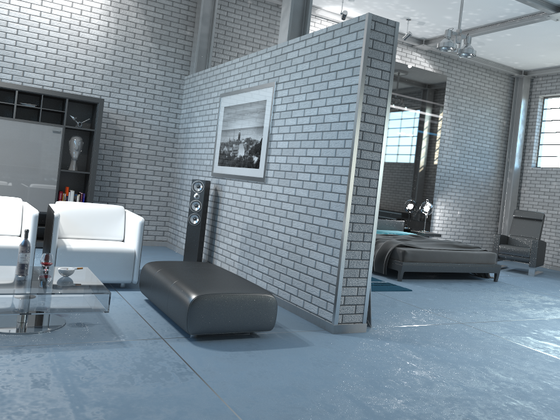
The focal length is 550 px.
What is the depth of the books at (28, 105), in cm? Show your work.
Edge pixels: (19, 103), (37, 106)
Physical size ≈ 22.3 cm
Apparent size = √((37 − 19)² + (106 − 103)²) = 18 px
Distance = focal length × physical size / apparent size = 550 × 22.3 / 18 = 681.4 cm
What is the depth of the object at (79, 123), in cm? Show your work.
Edge pixels: (70, 117), (90, 120)
Physical size ≈ 25.7 cm
Apparent size = √((90 − 70)² + (120 − 117)²) = 20 px
Distance = focal length × physical size / apparent size = 550 × 25.7 / 20 = 706.8 cm
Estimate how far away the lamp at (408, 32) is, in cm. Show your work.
Edge pixels: (409, 18), (405, 40)
Physical size ≈ 37.3 cm
Apparent size = √((409 − 405)² + (40 − 18)²) = 22 px
Distance = focal length × physical size / apparent size = 550 × 37.3 / 22 = 932.5 cm
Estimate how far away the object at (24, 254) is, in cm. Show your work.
Edge pixels: (27, 229), (21, 277)
Physical size ≈ 33.2 cm
Apparent size = √((27 − 21)² + (277 − 229)²) = 48 px
Distance = focal length × physical size / apparent size = 550 × 33.2 / 48 = 380.4 cm
